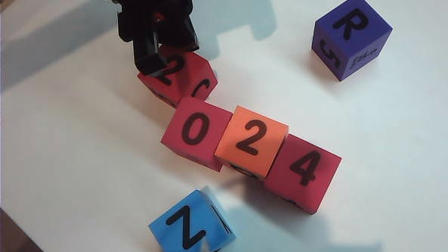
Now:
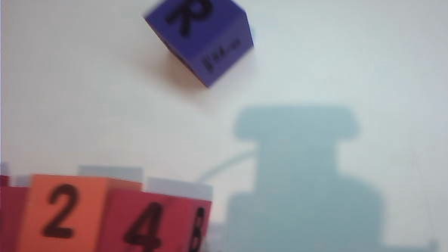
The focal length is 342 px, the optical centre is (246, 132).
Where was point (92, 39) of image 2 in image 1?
[252, 32]
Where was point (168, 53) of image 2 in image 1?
[311, 52]
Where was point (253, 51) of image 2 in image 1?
[377, 59]
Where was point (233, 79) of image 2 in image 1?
[360, 78]
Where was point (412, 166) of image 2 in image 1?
out of view
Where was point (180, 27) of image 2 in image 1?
[344, 34]
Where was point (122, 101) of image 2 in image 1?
[273, 81]
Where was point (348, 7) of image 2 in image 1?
out of view
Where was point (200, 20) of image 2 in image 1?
[358, 32]
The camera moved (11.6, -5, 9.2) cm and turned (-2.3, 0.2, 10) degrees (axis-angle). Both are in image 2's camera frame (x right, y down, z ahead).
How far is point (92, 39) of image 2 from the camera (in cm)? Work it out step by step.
Same point in image 1: (252, 32)
Lens distortion: small
Corrected for the turn = (252, 32) rotated by (2.3, -0.2, -10) degrees = (232, 18)
Shift in x = 232 − 92 = 140 px
Pixels from centre = 232 − 246 = -14 px
Depth = (focal length × move right − pixels from centre × move ahead) ÷ shift = (342 × 11.6 − (-14) × 9.2) ÷ 140 = (3967.2 − (-128.8)) ÷ 140 = 4096 ÷ 140 = 29.3 cm
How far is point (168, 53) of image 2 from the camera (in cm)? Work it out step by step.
Same point in image 1: (311, 52)
Lens distortion: small
Corrected for the turn = (311, 52) rotated by (2.3, -0.2, -10) degrees = (294, 27)
Shift in x = 294 − 168 = 126 px
Pixels from centre = 294 − 246 = 48 px
Depth = (focal length × move right − pixels from centre × move ahead) ÷ shift = (342 × 11.6 − 48 × 9.2) ÷ 126 = (3967.2 − 441.6) ÷ 126 = 3525.6 ÷ 126 = 28.0 cm
